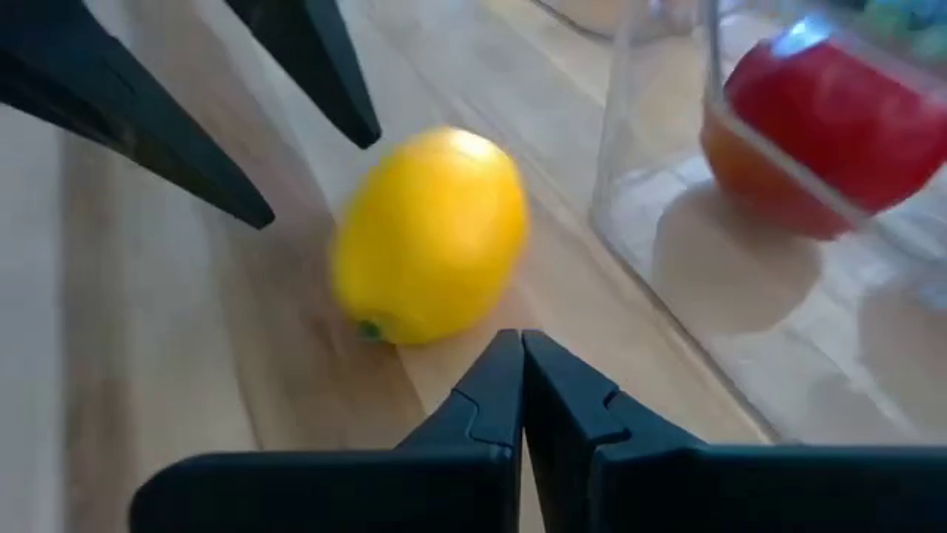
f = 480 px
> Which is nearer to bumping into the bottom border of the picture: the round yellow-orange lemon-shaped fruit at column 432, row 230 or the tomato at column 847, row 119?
The round yellow-orange lemon-shaped fruit.
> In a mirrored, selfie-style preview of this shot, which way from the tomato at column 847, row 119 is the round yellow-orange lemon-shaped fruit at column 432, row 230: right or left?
Right.
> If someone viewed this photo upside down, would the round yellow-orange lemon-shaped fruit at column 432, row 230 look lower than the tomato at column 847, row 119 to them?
No.
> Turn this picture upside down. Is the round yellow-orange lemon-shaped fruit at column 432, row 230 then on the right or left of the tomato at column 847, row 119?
Right.
